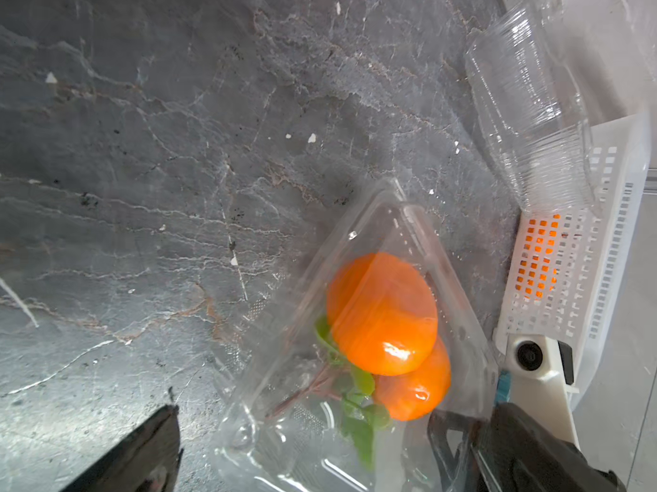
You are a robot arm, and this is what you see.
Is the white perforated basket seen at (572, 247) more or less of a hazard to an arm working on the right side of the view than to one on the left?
more
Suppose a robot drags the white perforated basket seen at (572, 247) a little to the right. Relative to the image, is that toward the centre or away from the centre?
away from the centre
